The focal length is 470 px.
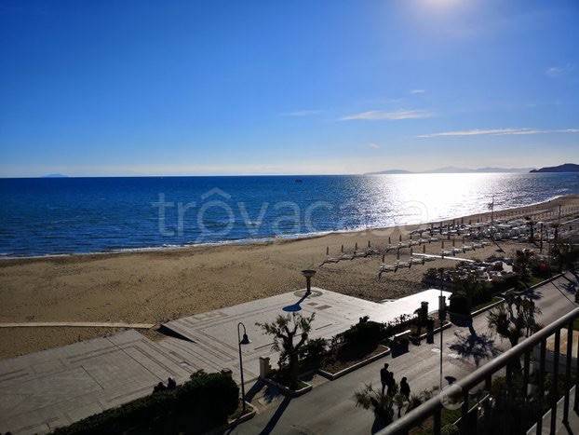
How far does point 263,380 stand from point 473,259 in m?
27.2

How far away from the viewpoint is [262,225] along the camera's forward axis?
2813 inches

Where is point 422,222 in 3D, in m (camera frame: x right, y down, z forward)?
(22.42, 0.79, 79.19)

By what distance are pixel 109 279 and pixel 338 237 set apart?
2959cm

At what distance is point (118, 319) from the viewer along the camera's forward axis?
24297 mm

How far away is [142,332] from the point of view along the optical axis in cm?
2202

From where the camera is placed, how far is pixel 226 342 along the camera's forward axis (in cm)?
1986

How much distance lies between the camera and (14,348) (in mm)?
20500

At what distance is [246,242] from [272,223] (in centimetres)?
2125

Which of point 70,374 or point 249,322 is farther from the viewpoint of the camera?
point 249,322

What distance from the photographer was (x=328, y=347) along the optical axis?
17.9 m

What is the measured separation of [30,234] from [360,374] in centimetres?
5761

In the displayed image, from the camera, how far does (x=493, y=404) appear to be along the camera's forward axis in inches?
123

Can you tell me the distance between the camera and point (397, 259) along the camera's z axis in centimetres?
3772

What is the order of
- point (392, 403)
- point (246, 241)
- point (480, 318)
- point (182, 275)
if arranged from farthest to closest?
point (246, 241) → point (182, 275) → point (480, 318) → point (392, 403)

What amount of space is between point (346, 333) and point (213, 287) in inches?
571

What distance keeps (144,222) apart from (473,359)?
65.3m

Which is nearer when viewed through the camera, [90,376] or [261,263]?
[90,376]

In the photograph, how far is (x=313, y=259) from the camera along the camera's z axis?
39938 millimetres

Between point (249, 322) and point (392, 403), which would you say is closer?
point (392, 403)

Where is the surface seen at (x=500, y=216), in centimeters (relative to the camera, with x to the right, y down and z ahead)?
(3513, -16, 7806)

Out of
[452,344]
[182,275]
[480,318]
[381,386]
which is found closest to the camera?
[381,386]

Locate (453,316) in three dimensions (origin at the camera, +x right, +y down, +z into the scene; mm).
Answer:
(7720, 4636, 22016)
